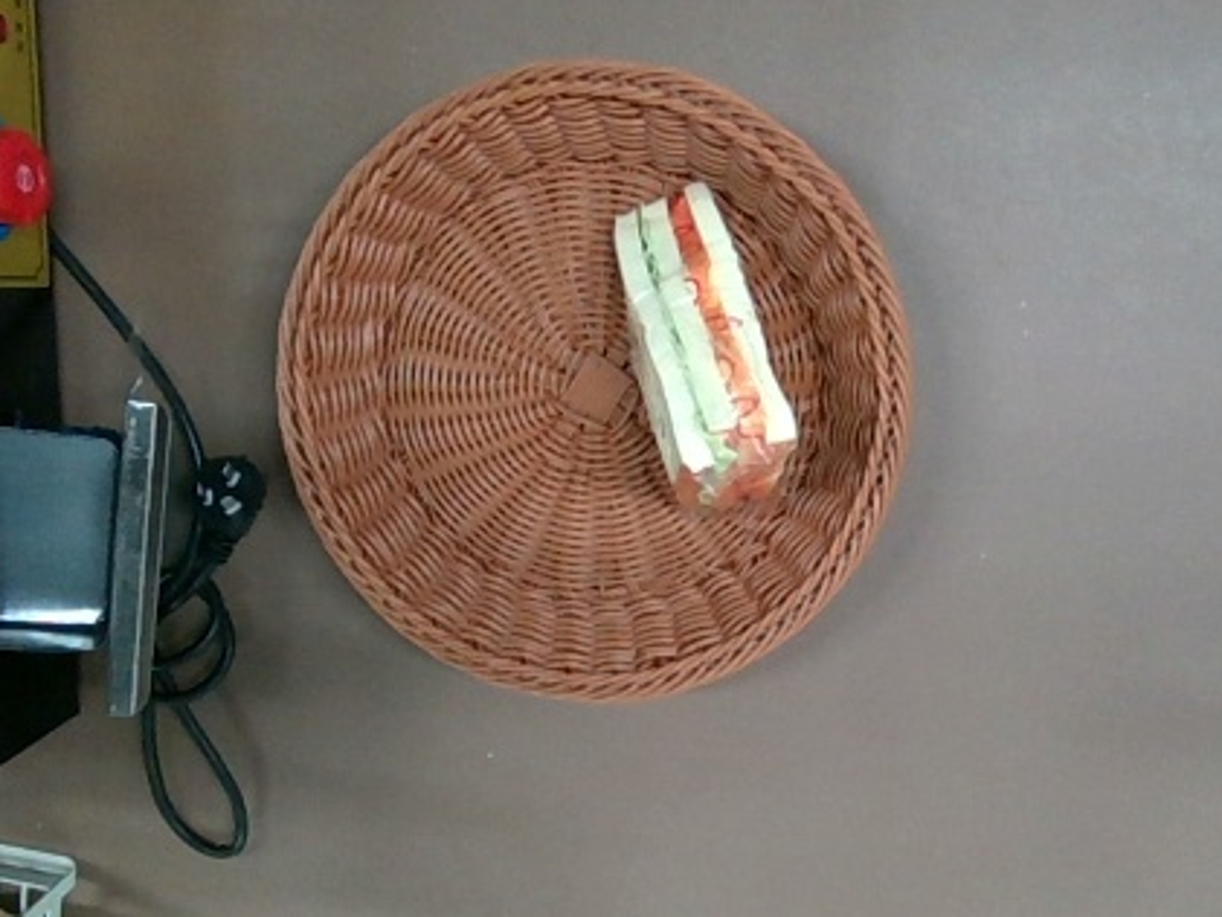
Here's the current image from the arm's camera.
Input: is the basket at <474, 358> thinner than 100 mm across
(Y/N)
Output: N
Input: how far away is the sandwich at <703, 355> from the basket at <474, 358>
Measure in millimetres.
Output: 147
